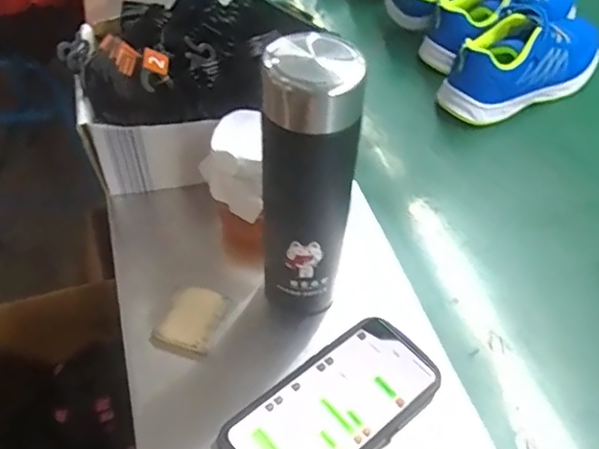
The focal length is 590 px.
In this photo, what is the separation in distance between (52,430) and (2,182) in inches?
27.96

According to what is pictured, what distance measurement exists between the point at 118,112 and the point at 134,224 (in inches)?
4.43

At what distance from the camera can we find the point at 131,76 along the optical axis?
0.524m

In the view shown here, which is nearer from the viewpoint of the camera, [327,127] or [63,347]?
[327,127]

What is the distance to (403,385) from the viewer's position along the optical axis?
1.433 feet

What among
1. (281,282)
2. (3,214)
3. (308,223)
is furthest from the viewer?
(3,214)

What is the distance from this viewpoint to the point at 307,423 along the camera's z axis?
41.9 cm

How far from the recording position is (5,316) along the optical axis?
2.606ft

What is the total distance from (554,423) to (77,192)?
122.4 cm

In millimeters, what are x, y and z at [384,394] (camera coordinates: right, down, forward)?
(62, 124, 433)

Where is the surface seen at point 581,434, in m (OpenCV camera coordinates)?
(0.216, 0.161, 0.457)

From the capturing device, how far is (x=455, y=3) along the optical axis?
0.743 meters

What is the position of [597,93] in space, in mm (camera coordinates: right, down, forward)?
(360, -158, 719)

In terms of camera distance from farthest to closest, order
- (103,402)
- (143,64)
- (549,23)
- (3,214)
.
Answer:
(3,214)
(103,402)
(549,23)
(143,64)

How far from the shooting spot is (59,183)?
1.381 metres

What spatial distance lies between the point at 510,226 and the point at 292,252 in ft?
0.850

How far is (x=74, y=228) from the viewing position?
1.474m

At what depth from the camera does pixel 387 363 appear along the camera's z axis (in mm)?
451

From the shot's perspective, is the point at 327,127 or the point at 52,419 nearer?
the point at 327,127

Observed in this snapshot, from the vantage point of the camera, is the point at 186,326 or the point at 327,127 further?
the point at 186,326

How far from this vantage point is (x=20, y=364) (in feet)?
2.781

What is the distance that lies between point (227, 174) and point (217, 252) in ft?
0.413

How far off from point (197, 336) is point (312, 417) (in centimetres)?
11.2
